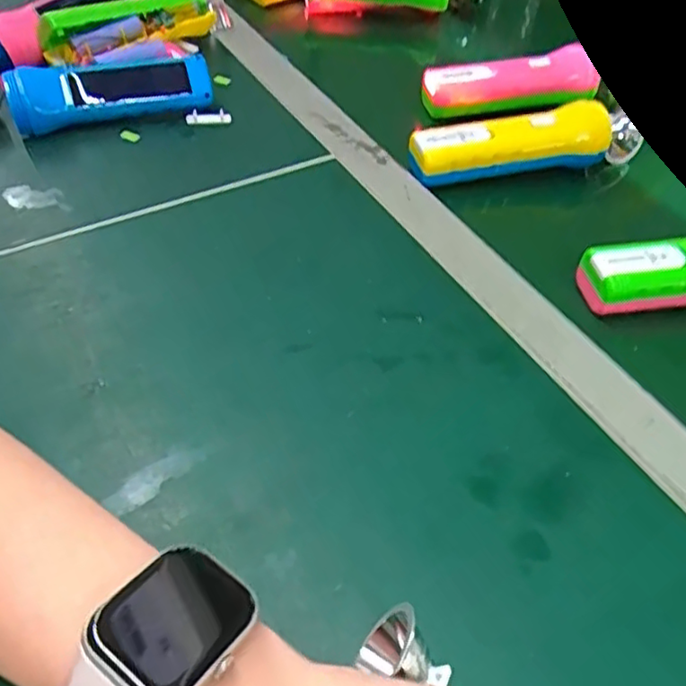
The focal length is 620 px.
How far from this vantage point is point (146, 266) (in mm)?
403

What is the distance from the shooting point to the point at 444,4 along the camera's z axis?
634mm

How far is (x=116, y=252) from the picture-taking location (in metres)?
0.412

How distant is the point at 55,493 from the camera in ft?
0.713

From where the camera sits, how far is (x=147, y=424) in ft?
1.080

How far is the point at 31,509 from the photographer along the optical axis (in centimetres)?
20.8

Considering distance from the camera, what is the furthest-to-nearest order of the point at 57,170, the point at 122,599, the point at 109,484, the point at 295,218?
the point at 57,170 → the point at 295,218 → the point at 109,484 → the point at 122,599

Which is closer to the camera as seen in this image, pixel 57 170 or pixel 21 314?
pixel 21 314

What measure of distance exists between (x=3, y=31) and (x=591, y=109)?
0.474m

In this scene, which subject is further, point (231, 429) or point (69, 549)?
point (231, 429)

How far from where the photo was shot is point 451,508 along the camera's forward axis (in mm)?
309

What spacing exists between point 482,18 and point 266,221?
0.624 meters

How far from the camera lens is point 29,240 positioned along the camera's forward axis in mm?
420

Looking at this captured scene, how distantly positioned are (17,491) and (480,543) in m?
0.203

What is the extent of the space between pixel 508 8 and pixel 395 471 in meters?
0.748

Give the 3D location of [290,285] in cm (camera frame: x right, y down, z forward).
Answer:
(-3.3, -3.6, 39.7)

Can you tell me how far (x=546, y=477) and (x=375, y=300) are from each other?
0.146m

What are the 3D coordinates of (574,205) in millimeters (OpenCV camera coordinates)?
(197, -118, 532)

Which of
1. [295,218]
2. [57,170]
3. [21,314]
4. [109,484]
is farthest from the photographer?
[57,170]

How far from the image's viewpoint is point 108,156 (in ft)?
1.561

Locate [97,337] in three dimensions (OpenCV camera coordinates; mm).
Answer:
(-145, -3, 367)

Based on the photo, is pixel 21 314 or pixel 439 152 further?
pixel 439 152

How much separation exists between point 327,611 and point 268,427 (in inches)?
3.84
